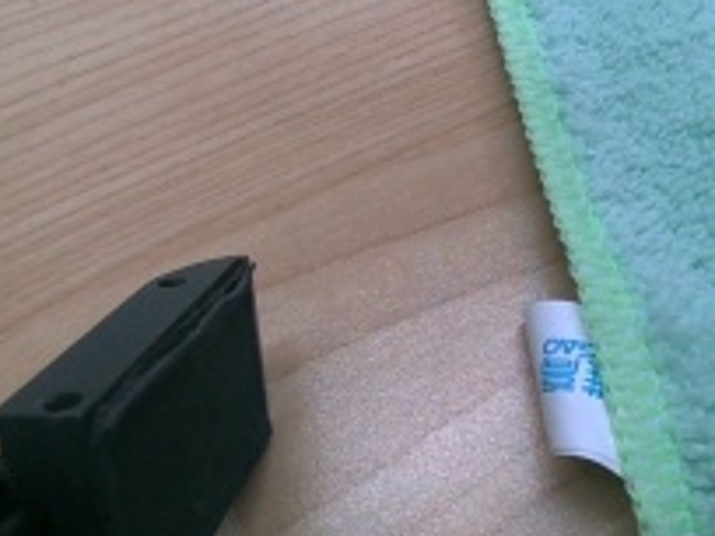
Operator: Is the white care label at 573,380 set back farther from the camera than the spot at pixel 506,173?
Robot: no
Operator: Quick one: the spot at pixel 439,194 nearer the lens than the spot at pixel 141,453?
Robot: no
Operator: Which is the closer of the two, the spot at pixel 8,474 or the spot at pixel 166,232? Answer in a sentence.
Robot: Checking the spot at pixel 8,474 against the spot at pixel 166,232, the one with less depth is the spot at pixel 8,474.
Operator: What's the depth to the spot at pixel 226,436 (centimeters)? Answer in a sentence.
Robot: The distance from the camera to the spot at pixel 226,436 is 8.2cm.
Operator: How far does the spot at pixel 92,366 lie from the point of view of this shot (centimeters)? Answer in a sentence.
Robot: The spot at pixel 92,366 lies at roughly 7.1cm from the camera.
